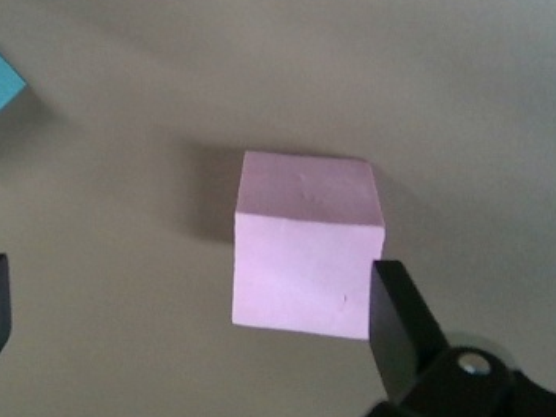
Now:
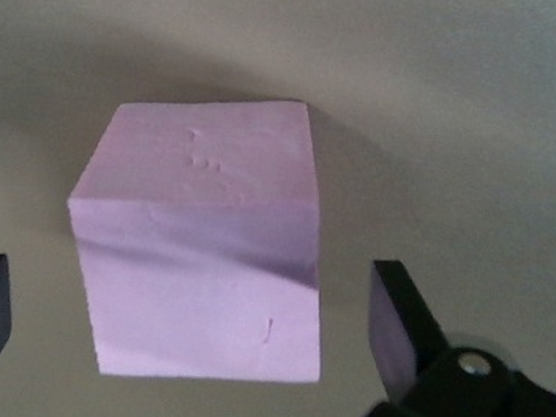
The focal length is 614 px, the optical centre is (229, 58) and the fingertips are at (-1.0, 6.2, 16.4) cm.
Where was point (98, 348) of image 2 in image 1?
[234, 307]
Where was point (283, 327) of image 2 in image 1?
[352, 302]
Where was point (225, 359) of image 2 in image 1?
[313, 319]
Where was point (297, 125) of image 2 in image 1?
[365, 177]
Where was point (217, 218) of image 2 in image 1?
[321, 232]
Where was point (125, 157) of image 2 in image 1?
[261, 189]
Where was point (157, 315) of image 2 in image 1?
[275, 288]
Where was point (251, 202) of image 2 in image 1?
[343, 224]
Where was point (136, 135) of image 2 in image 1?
[263, 174]
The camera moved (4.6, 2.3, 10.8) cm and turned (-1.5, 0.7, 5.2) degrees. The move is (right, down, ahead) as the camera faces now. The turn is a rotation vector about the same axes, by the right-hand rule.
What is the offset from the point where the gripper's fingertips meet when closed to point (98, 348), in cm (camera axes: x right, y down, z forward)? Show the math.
Match in image 1: (234, 307)
Lens distortion: small
Corrected for the turn = (234, 307) rotated by (1.5, -0.7, -5.2) degrees = (248, 287)
Parallax in x = 248 - 98 = 150 px
Pixels from centre = 248 - 229 = 19 px
Depth = (focal length · move right - pixels from centre · move ahead) / parallax = (614 · 4.6 - 19 · 10.8) / 150 = (2824.4 - 205.2) / 150 = 2619.2 / 150 = 17.5 cm
Right of the camera = (x - centre x) · depth / focal length = (98 - 229) · 17.5 / 614 = -3.7 cm
Down from the camera = (y - centre y) · depth / focal length = (348 - 58) · 17.5 / 614 = 8.3 cm
From the fingertips = (right, down, depth) - fingertips = (-3.7, 8.3, 17.5) - (-1.0, 6.2, 16.4) = (-2.7, 2.1, 1.1) cm
Between the fingers? no
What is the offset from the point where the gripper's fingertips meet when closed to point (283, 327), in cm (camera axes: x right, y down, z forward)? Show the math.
Match in image 1: (352, 302)
Lens distortion: small
Corrected for the turn = (352, 302) rotated by (1.5, -0.7, -5.2) degrees = (364, 271)
Parallax in x = 364 - 283 = 81 px
Pixels from centre = 364 - 229 = 135 px
Depth = (focal length · move right - pixels from centre · move ahead) / parallax = (614 · 4.6 - 135 · 10.8) / 81 = (2824.4 - 1458) / 81 = 1366.4 / 81 = 16.9 cm
Right of the camera = (x - centre x) · depth / focal length = (283 - 229) · 16.9 / 614 = 1.5 cm
Down from the camera = (y - centre y) · depth / focal length = (327 - 58) · 16.9 / 614 = 7.4 cm
From the fingertips = (right, down, depth) - fingertips = (1.5, 7.4, 16.9) - (-1.0, 6.2, 16.4) = (2.5, 1.2, 0.5) cm
Between the fingers? maybe
